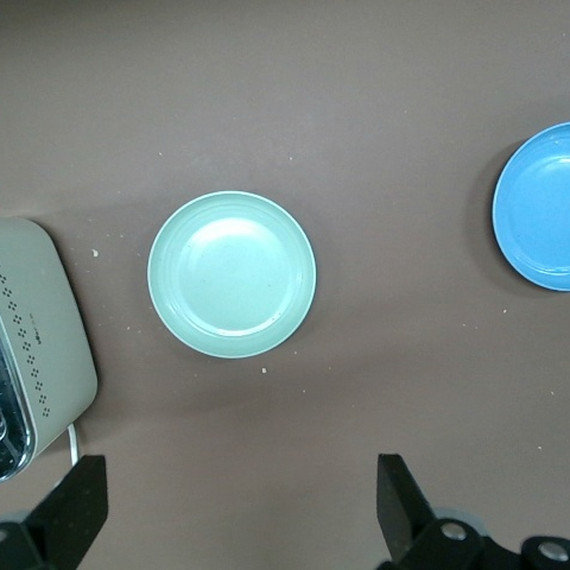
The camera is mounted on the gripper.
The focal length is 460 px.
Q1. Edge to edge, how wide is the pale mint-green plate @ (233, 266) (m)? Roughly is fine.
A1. 0.20 m

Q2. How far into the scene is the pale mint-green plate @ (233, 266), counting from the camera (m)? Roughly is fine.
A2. 0.56 m

